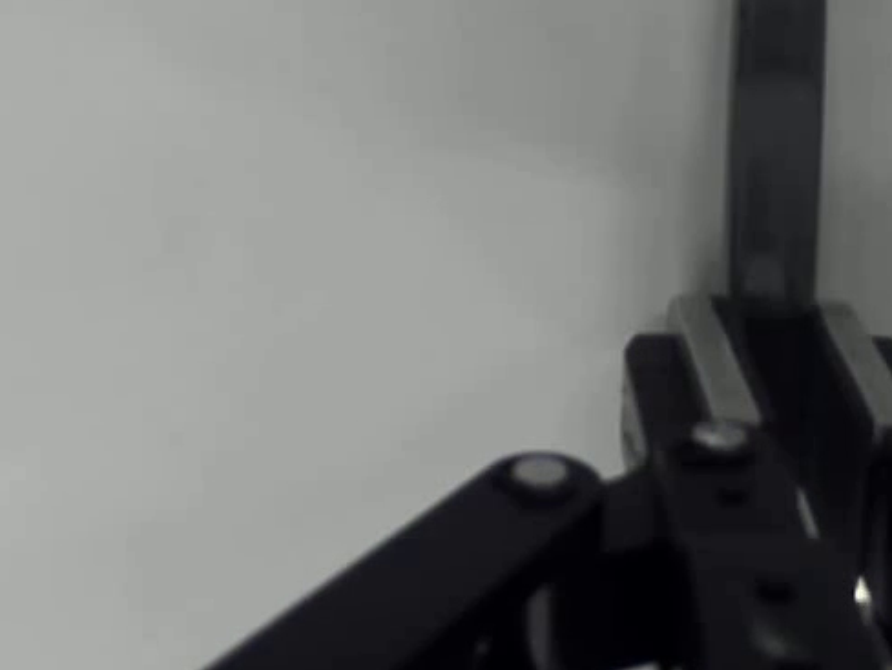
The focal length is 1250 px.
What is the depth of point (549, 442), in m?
0.175
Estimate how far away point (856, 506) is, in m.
0.138
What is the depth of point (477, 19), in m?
0.163
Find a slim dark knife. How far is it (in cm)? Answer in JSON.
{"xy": [779, 68], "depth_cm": 15.6}
